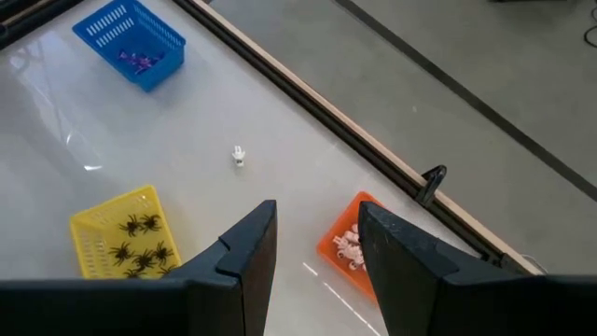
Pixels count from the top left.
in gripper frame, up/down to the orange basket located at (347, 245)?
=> 21.4 centimeters down
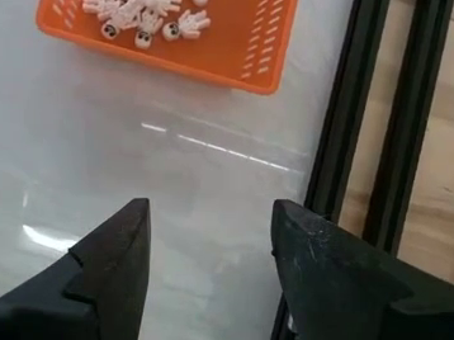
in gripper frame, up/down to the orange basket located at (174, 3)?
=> 5.3 centimeters up
